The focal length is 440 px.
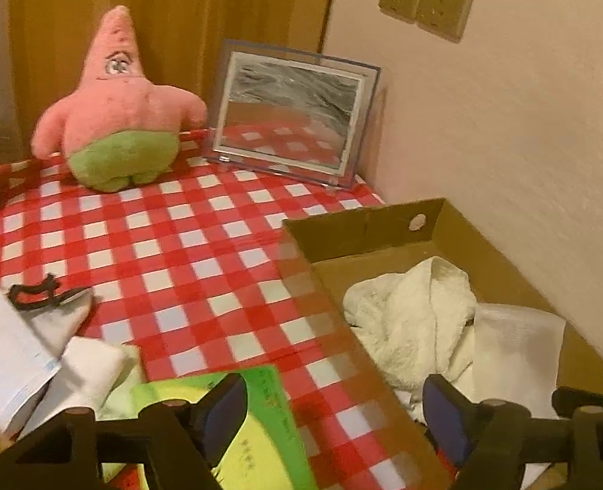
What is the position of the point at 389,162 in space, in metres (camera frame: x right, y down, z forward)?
(0.119, -0.115, 0.600)

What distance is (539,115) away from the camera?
1.208 ft

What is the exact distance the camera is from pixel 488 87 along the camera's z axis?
0.419 metres

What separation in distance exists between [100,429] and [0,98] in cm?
64.0

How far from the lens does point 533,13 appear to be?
343 mm

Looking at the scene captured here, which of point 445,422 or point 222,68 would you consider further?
point 222,68

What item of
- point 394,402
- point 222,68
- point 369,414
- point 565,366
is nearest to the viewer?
point 394,402

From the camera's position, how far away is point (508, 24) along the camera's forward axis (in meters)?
0.374

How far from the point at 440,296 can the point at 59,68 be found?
580 mm

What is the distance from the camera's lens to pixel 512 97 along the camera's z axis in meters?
0.393

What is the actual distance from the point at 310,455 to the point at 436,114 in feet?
1.312

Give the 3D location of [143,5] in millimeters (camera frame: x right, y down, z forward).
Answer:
(-228, -339, 536)

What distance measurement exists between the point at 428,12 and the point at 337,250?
0.307m

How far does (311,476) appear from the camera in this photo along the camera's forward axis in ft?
0.722

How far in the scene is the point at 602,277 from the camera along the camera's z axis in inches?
12.99

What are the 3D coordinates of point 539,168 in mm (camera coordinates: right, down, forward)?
(227, -77, 380)

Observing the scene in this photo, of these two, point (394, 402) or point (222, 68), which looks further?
point (222, 68)

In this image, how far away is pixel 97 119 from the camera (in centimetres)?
47.7

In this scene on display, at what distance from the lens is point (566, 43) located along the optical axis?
0.319 meters

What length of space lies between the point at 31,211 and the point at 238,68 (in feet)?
1.075

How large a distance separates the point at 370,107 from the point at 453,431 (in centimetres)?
51.1

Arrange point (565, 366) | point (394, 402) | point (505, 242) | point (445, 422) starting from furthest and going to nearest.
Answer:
point (505, 242) → point (565, 366) → point (394, 402) → point (445, 422)

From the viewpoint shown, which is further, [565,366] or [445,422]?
[565,366]
